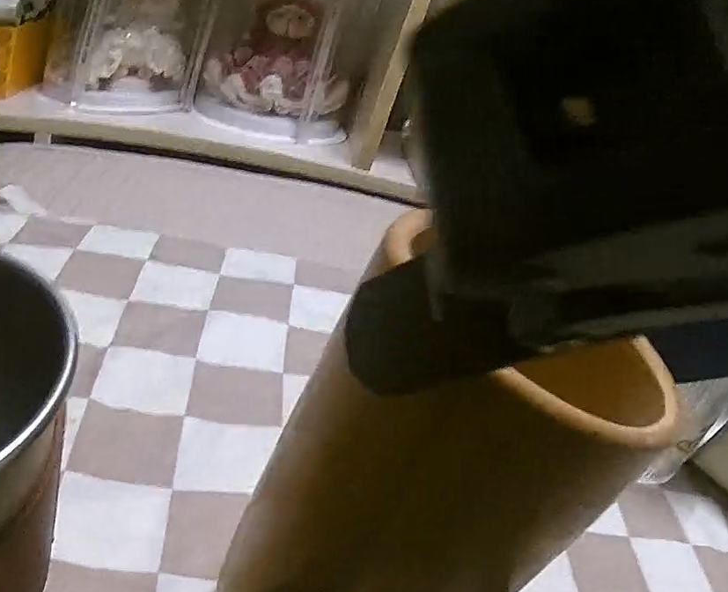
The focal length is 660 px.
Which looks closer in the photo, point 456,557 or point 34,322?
point 456,557

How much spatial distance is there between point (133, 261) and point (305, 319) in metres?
0.101

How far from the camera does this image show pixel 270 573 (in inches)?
5.16

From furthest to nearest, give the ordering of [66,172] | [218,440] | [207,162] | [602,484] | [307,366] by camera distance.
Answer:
[207,162]
[66,172]
[307,366]
[218,440]
[602,484]

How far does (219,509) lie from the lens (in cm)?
22.2

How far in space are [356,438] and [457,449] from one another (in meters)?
0.018

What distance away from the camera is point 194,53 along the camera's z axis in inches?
28.65

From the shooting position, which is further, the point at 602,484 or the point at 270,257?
the point at 270,257

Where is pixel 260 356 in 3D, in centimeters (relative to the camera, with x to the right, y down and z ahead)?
(-4.9, 2.8, 30.8)

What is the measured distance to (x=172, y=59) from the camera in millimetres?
720

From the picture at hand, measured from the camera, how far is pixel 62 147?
61.7 centimetres

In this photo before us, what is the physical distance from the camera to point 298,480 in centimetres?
11.9

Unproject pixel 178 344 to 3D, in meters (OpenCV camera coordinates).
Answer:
(-0.085, 0.020, 0.297)

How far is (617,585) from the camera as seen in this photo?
0.244m

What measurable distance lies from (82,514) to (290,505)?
0.389 feet

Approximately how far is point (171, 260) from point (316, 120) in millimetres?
424

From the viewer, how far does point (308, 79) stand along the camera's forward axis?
28.01 inches

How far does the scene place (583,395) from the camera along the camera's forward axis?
0.129m

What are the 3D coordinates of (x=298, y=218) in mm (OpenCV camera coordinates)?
(-55, -68, 568)

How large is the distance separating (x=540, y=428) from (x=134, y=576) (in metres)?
0.156

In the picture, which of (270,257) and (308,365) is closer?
(308,365)

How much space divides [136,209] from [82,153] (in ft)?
0.518

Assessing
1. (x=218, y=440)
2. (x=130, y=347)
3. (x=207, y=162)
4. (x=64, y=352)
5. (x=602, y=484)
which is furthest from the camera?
(x=207, y=162)
